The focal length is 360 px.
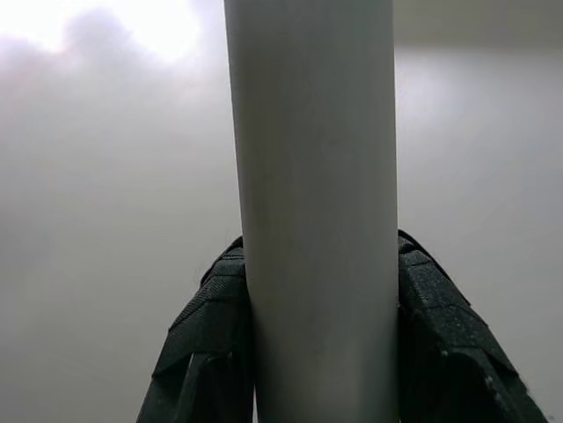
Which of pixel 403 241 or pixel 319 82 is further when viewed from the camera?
pixel 403 241

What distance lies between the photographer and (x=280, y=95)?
5.9cm

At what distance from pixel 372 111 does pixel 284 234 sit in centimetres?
2.6

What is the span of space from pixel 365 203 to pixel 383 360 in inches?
1.22

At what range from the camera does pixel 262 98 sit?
6.0cm

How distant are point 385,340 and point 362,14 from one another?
0.06 metres

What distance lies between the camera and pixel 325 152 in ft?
0.19

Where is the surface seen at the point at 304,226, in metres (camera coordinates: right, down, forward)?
(0.004, 0.003, 0.061)

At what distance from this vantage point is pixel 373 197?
0.06 m

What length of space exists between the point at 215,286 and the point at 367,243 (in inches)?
1.20

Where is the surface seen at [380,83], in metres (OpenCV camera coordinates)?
(0.018, -0.022, 0.062)

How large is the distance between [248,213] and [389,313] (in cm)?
3.3

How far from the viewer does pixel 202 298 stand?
0.222 ft

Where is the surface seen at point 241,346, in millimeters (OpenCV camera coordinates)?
(-7, 24, 62)

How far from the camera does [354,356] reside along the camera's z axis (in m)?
0.07

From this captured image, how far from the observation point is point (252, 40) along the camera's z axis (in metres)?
0.06

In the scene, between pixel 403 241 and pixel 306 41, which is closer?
pixel 306 41

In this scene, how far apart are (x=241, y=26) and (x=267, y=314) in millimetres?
52

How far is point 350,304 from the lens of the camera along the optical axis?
2.47 inches

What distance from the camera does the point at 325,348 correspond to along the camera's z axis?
0.06 m
